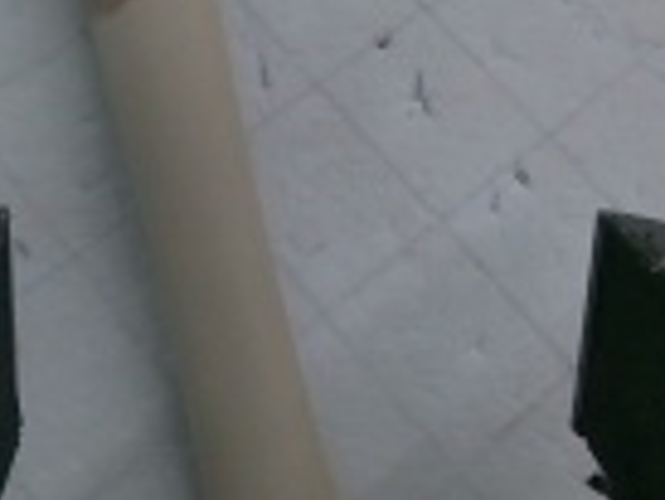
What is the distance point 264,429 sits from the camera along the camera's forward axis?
115 millimetres

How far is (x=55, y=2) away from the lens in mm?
131

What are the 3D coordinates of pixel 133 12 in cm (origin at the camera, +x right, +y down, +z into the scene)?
(-2.6, -3.1, 13.2)

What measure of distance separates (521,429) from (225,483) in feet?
0.11

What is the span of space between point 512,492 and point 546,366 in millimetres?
16

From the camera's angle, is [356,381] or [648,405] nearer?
[648,405]

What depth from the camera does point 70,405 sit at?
11.2 centimetres

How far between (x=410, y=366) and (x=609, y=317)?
3.1 centimetres

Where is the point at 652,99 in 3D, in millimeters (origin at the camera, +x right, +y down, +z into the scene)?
(41, -20, 144)

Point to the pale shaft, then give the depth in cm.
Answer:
(216, 259), 12.2 cm

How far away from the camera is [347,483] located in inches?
4.56

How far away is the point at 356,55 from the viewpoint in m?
0.14

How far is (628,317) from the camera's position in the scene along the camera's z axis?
0.09 metres

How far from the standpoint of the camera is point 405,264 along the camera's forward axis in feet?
0.42

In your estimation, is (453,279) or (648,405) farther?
(453,279)

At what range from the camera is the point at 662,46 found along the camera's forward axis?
0.15 meters
